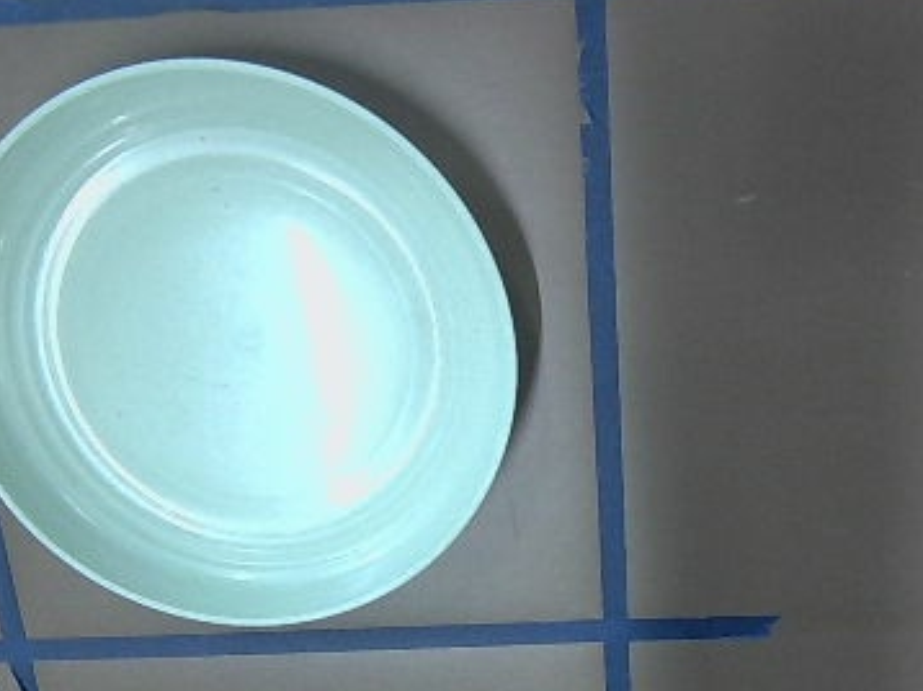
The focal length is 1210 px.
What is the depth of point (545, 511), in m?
0.46
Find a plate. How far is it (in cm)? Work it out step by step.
Position in the image: (228, 351)
Opposite edges: (225, 63), (225, 622)
Size in pixels = 622 - 63 = 559 px
True size ≈ 19.8 cm
Distance = focal length * true size / size in pixels = 1210 * 19.8 / 559 = 42.9 cm
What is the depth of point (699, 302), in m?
0.43
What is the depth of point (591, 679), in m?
0.48
